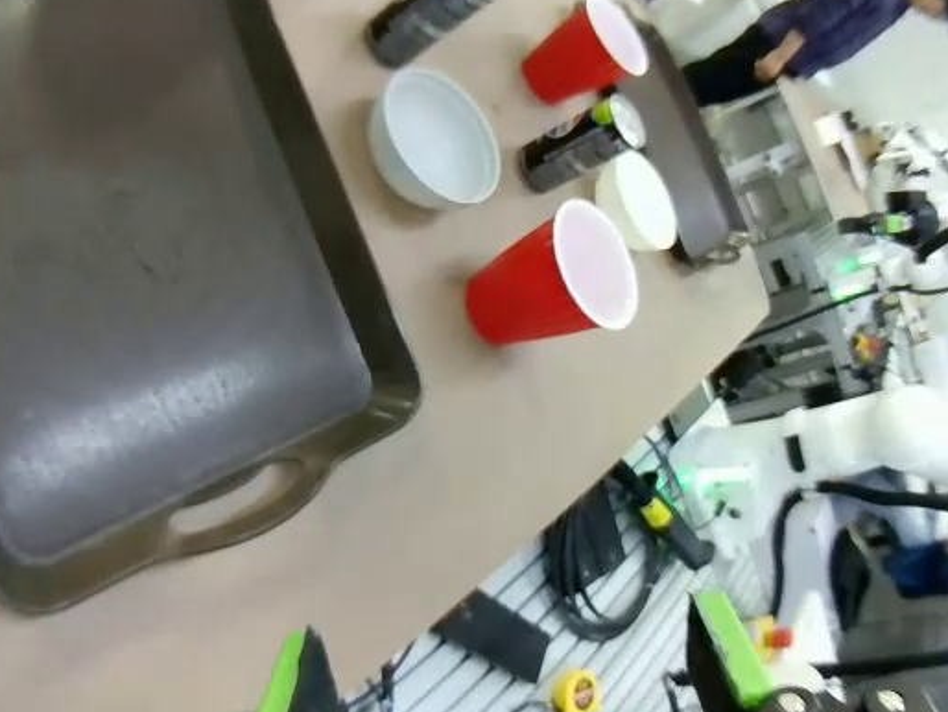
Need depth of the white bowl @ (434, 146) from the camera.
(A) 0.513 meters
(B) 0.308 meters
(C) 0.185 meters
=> (A)
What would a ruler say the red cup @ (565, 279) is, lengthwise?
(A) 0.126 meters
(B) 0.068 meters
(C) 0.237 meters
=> (A)
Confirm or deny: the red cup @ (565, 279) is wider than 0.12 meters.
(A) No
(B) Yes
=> (A)
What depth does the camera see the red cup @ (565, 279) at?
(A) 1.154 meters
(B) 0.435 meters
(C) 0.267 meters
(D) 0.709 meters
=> (B)
